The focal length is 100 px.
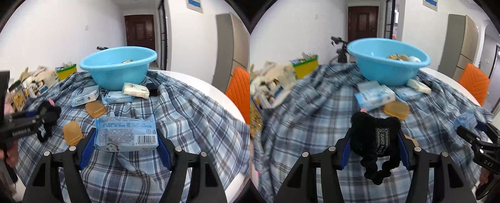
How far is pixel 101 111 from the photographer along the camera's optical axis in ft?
0.811

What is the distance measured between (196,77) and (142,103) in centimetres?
170.1

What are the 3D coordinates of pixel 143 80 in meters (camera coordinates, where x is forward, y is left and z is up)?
(0.367, -0.077, 0.095)

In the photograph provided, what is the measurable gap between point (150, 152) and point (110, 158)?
0.241 ft

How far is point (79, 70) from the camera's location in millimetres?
1118

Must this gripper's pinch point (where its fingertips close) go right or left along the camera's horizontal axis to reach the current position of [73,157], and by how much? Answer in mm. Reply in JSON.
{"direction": "left", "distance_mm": 42}

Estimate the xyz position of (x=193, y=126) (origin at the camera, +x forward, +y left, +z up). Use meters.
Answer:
(0.179, -0.164, -0.052)

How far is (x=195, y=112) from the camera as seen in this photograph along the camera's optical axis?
0.656 feet

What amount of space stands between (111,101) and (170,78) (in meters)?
0.272

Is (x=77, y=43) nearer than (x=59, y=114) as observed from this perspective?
No

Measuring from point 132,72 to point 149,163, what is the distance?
0.248 meters

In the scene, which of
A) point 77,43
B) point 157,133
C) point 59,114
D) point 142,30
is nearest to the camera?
point 157,133

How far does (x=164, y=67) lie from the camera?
2.415 m

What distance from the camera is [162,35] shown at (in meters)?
2.098

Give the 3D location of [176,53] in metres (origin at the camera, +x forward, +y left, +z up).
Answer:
(1.212, -0.838, 0.814)

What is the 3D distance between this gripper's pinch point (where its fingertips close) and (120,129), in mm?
30

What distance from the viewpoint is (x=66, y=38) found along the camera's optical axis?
75.0cm

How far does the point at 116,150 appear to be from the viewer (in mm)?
94

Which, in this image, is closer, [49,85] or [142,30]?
[49,85]

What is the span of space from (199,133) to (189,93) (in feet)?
0.456

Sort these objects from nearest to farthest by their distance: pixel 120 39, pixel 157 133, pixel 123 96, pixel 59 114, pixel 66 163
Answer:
pixel 66 163
pixel 157 133
pixel 59 114
pixel 123 96
pixel 120 39

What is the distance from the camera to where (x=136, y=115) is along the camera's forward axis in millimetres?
219

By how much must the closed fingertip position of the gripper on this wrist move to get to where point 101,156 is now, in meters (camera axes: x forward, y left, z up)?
(0.026, 0.042, -0.060)

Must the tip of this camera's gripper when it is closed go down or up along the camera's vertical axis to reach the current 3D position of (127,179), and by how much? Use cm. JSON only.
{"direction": "down", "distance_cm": 8.0}

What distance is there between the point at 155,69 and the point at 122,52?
2809 millimetres

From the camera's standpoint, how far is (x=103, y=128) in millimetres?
104
